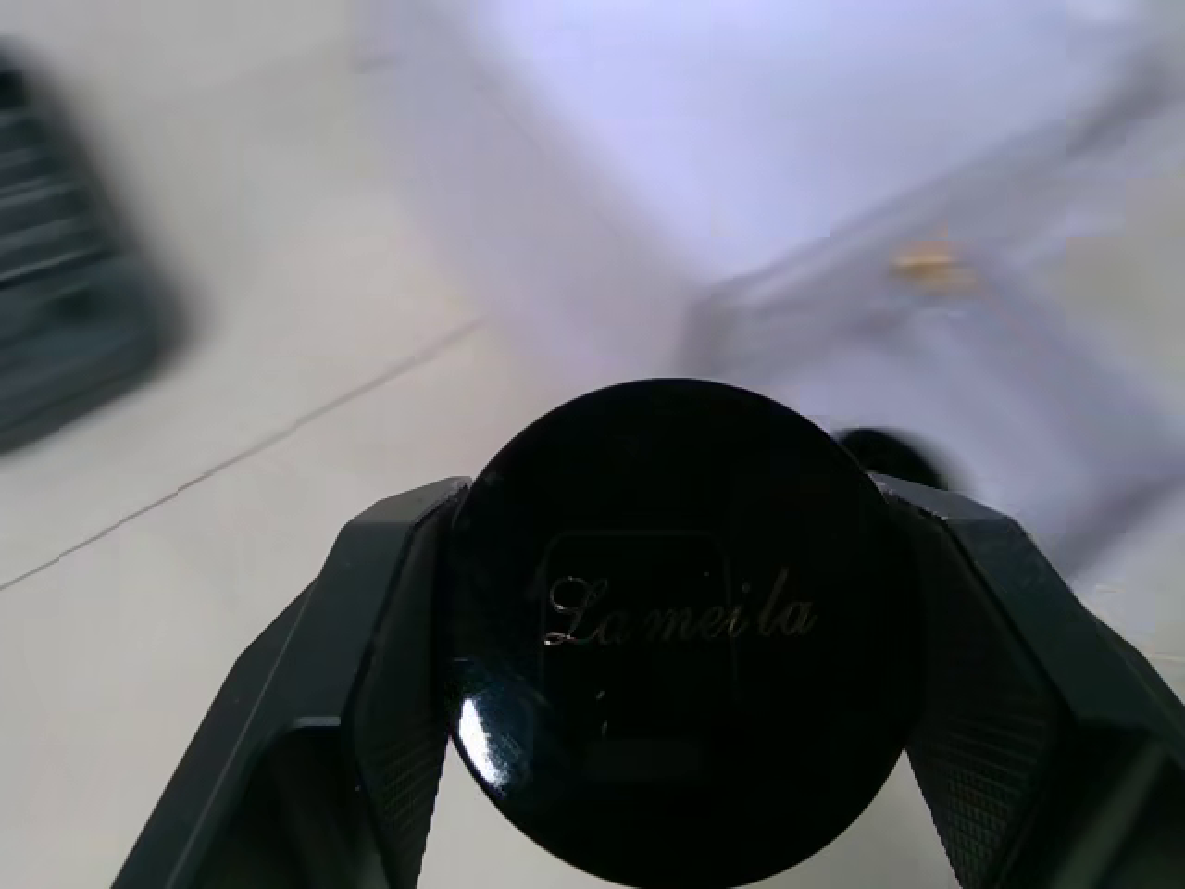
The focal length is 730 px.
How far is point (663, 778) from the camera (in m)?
0.071
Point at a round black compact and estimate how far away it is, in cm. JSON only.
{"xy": [680, 615], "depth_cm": 7.5}
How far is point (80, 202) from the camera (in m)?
0.293
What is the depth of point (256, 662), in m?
0.061
